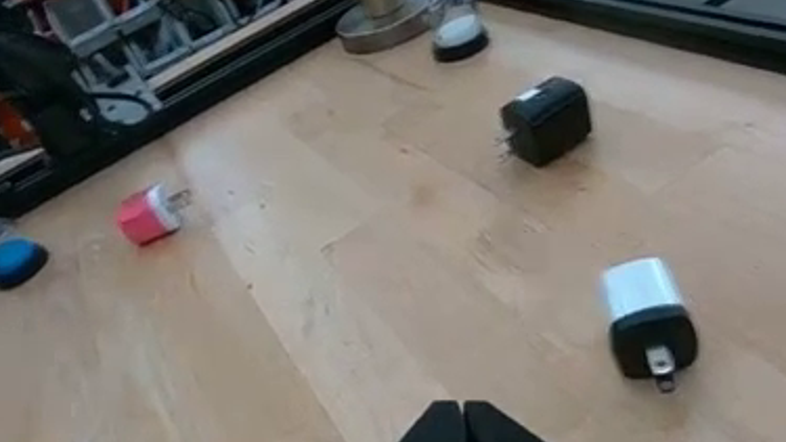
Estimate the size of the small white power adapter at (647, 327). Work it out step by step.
Physical span ≈ 5.0 cm
Edge pixels: (623, 265), (672, 388)
Apparent span = sqrt((672 - 623)^2 + (388 - 265)^2) = 132 px
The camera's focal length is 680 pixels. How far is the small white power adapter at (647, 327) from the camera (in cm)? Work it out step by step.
Depth = focal length * physical span / apparent span = 680 * 5.0 / 132 = 25.8 cm
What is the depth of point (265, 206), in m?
0.457
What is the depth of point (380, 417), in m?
0.286
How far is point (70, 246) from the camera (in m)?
0.519
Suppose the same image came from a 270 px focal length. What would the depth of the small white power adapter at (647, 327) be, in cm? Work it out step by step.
Depth = focal length * physical span / apparent span = 270 * 5.0 / 132 = 10.2 cm
